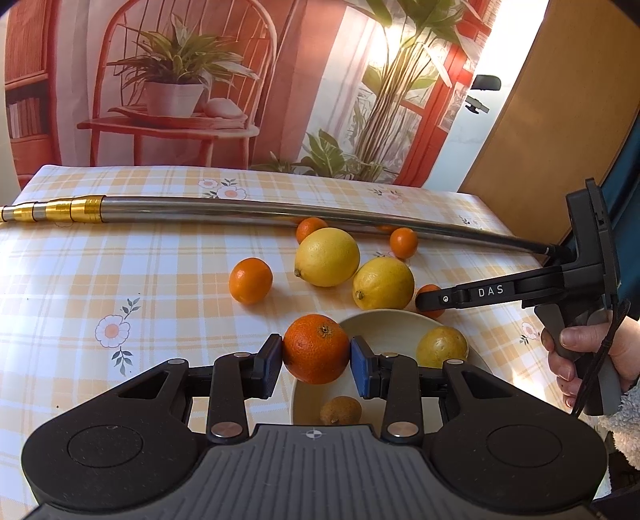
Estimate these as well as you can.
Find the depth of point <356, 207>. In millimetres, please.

About 430 mm.

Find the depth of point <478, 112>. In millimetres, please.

About 815 mm.

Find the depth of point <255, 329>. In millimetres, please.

About 241 mm.

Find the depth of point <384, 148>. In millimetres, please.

About 731 mm.

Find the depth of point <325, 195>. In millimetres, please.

About 429 mm.

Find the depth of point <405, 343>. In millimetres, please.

About 261 mm.

